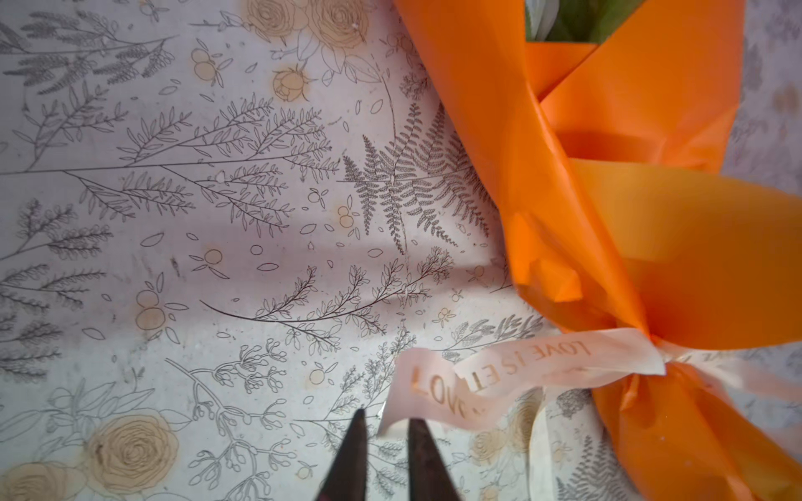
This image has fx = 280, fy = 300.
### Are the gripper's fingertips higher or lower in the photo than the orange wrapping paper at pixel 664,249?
Lower

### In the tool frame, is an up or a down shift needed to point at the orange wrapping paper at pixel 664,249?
Up

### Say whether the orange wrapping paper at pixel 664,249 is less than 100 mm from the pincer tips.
No

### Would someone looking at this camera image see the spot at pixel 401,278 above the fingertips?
Yes

